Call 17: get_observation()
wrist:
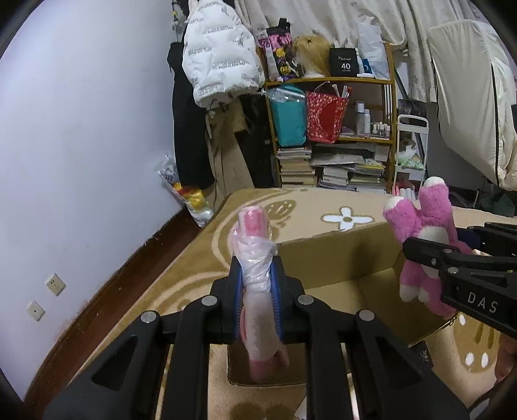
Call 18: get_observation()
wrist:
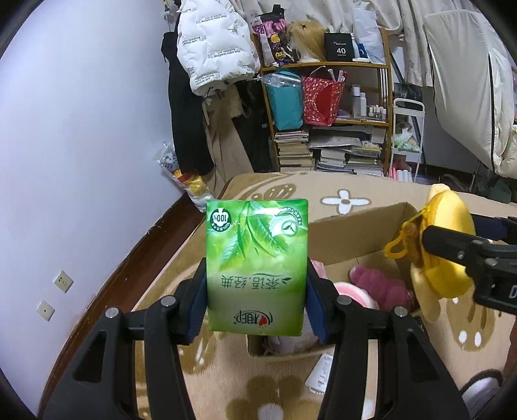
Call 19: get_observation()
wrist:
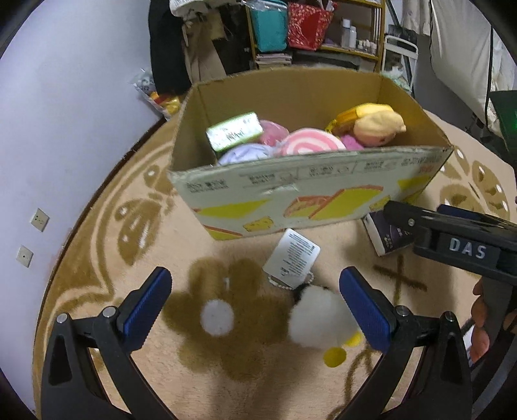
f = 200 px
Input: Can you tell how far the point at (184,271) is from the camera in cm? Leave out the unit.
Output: 19.0
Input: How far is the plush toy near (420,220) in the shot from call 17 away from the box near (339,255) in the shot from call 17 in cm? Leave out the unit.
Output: 12.8
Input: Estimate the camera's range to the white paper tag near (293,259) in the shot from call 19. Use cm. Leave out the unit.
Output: 18.6
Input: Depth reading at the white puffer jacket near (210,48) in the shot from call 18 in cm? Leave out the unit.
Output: 58.9
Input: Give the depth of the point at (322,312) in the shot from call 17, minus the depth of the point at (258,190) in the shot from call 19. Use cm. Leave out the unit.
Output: -6.8
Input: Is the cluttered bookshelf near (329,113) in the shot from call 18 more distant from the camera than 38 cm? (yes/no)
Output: Yes
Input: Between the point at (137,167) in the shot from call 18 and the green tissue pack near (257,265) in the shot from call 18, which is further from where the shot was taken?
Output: point at (137,167) in the shot from call 18
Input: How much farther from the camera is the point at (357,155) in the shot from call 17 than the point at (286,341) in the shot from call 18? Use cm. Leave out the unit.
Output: 84.0
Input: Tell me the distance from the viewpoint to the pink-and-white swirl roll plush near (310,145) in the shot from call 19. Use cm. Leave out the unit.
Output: 16.8
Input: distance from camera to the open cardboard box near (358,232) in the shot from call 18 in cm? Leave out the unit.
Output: 25.8
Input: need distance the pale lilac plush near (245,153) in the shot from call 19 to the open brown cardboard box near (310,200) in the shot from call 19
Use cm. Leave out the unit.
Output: 6.2
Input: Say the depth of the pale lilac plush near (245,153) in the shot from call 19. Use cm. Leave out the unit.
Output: 14.7
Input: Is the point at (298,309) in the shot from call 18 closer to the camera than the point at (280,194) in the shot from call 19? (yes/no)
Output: Yes
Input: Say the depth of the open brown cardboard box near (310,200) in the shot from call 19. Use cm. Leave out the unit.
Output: 15.5
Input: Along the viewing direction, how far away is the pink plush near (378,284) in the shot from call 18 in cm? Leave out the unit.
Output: 21.7
